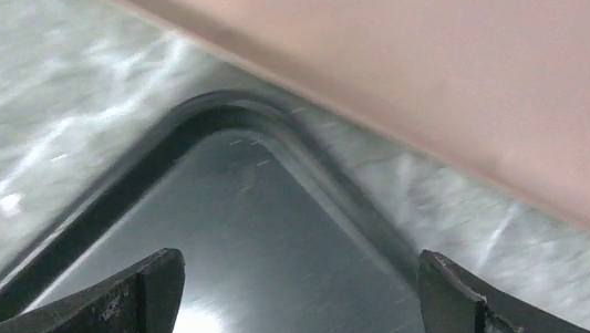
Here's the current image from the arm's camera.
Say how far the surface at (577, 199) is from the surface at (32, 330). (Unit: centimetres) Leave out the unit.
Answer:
22.5
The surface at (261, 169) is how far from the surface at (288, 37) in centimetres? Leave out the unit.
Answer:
5.8
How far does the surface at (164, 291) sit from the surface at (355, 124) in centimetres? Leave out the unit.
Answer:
11.3
